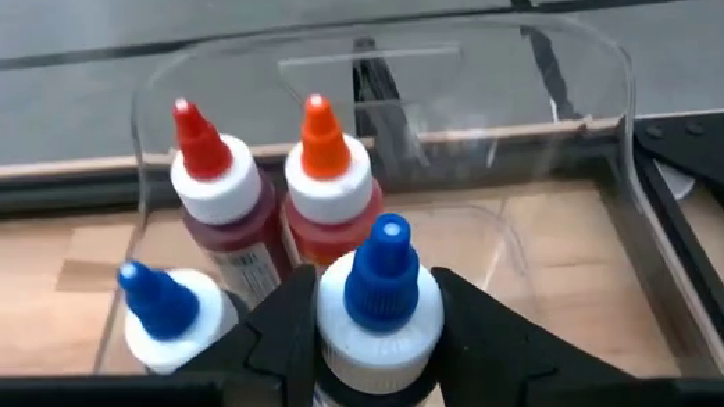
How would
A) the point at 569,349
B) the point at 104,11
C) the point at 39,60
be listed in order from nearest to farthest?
the point at 569,349, the point at 39,60, the point at 104,11

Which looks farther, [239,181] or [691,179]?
[691,179]

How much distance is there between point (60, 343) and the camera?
214mm

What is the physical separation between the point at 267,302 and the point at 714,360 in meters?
0.199

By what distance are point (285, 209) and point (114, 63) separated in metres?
1.907

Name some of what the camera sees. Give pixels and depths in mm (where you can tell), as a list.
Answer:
- blue nozzle cap (381, 303): 83 mm
- clear plastic open-topped bin (581, 82)

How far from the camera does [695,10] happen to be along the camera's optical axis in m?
1.788

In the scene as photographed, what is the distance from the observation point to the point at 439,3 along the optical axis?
183.9 cm

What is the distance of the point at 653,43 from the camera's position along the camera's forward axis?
1687mm

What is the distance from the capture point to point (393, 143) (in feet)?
0.802

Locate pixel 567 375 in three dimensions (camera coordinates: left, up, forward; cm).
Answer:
(-2.7, -2.2, 6.0)

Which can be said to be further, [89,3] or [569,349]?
[89,3]

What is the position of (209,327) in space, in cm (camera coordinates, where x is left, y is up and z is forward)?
(3.9, -3.2, 11.2)

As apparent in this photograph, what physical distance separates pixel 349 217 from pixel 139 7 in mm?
2218

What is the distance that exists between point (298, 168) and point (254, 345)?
0.272 feet

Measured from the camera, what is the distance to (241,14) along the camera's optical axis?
1.859 meters

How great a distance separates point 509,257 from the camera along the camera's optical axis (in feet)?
0.767

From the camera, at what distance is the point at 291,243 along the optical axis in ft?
0.581
